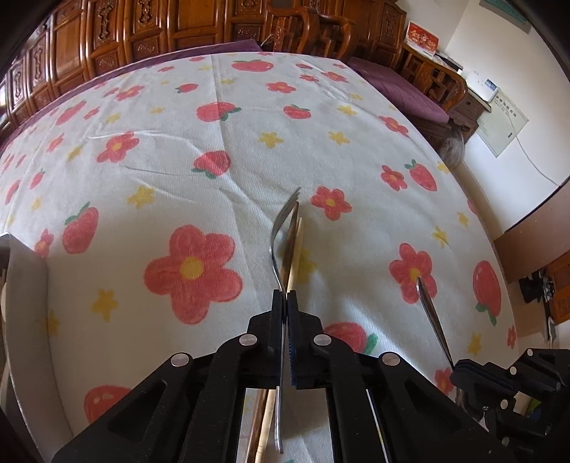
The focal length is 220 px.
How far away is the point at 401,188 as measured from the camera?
0.211 meters

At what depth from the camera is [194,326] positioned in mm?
124

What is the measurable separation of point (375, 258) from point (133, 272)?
0.187 meters

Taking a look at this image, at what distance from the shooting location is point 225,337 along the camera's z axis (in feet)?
0.409

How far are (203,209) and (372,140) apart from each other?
0.721 ft

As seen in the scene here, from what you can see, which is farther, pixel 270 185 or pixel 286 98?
pixel 286 98

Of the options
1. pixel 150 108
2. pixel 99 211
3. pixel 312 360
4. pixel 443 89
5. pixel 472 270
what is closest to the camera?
pixel 312 360

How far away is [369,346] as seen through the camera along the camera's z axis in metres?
0.135

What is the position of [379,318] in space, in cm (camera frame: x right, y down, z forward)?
(7.0, 5.7, 14.5)

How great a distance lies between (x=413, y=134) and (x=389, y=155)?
0.379 feet

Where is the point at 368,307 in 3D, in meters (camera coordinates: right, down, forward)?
(0.062, 0.048, 0.148)

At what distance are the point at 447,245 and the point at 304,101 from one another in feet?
0.843

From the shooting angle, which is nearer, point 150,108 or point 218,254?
point 218,254

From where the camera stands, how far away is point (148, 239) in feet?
0.468

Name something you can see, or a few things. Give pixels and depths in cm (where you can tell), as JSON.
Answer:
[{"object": "grey-white container", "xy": [21, 303]}, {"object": "spoon handle", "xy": [431, 313], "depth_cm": 15.2}, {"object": "white cloth", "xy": [249, 142], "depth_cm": 20.1}, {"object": "steel fork", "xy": [278, 223], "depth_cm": 16.6}]

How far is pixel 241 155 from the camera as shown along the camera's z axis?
0.191m

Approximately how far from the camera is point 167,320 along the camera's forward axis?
0.399ft

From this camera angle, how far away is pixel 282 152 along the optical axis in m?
0.201
